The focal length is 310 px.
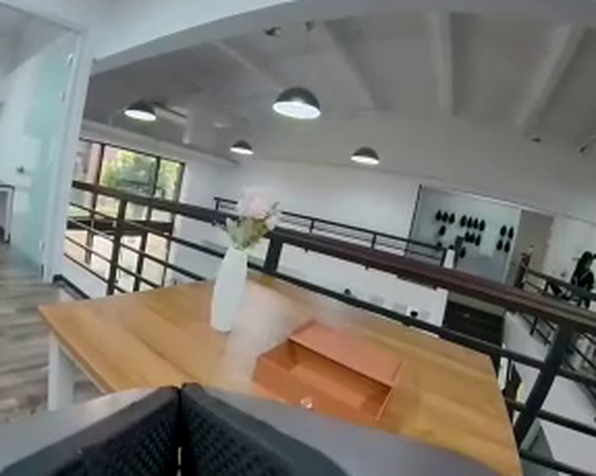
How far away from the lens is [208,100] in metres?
6.514

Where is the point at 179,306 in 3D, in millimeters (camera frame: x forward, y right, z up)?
(908, -352, -217)

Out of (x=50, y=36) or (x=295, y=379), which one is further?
(x=50, y=36)

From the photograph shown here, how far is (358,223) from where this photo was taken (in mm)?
7908

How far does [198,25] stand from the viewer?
6.303ft

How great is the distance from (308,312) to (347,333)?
176 millimetres

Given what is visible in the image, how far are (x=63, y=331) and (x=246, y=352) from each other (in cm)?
45.0

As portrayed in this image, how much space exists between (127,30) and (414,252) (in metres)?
7.169

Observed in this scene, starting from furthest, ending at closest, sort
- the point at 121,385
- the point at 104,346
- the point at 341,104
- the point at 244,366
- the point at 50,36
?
1. the point at 341,104
2. the point at 50,36
3. the point at 244,366
4. the point at 104,346
5. the point at 121,385

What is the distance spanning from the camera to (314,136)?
24.784ft

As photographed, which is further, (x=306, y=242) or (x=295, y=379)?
(x=306, y=242)

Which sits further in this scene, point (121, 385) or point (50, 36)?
point (50, 36)

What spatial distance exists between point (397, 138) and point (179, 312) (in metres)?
7.299

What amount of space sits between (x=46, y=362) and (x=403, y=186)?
24.699 ft

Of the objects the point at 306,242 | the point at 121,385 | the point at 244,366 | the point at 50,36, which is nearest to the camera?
the point at 121,385

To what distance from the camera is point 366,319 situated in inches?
51.14

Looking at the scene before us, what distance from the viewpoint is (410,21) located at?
4156mm

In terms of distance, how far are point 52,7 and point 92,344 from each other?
321.9 cm

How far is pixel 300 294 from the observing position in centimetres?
141.6

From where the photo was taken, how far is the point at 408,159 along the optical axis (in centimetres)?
724.5

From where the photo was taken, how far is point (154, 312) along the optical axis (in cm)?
81.2

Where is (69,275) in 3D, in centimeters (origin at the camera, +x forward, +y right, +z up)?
(268.3, -234.6, -42.6)

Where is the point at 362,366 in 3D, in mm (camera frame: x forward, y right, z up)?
(693, 149, -276)
